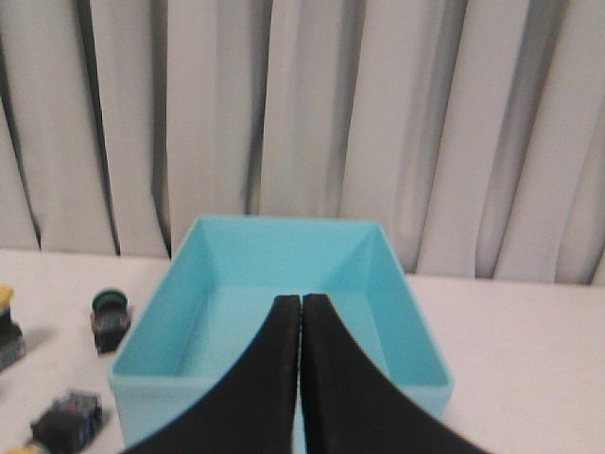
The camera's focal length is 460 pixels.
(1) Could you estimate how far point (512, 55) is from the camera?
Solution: ~562 mm
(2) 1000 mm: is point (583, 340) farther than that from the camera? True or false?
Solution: false
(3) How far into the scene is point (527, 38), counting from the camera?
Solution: ~577 mm
